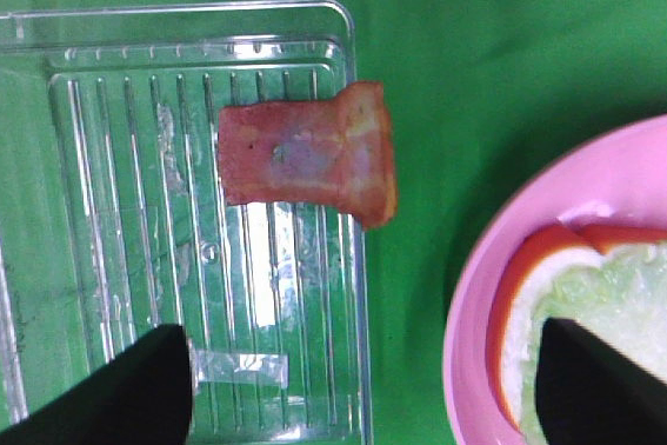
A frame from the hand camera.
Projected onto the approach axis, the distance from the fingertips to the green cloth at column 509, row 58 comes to 14.9cm.
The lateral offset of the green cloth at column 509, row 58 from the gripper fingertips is 6.4cm to the right.
